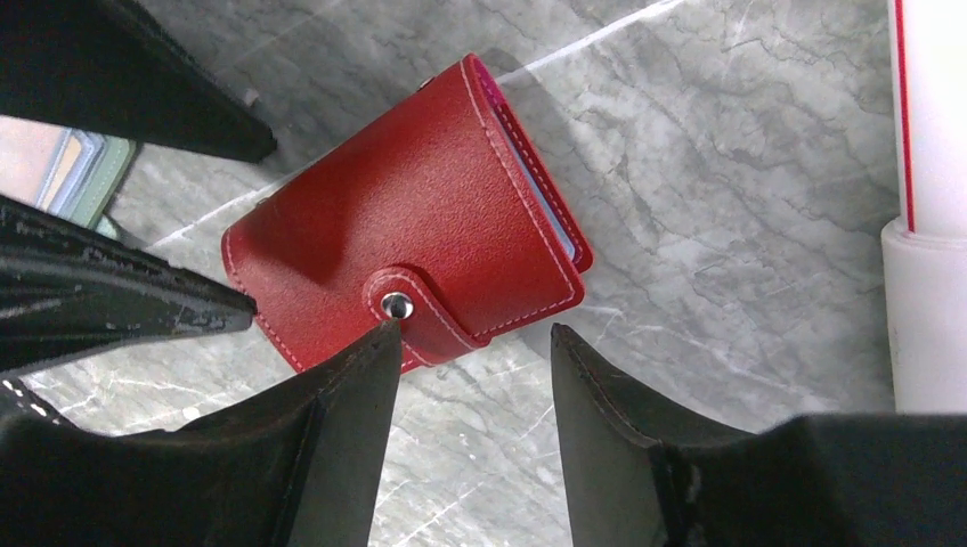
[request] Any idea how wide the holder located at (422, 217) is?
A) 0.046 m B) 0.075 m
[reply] B
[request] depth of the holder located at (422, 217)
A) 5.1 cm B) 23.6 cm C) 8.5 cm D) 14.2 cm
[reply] D
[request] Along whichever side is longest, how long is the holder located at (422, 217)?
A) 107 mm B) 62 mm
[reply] A
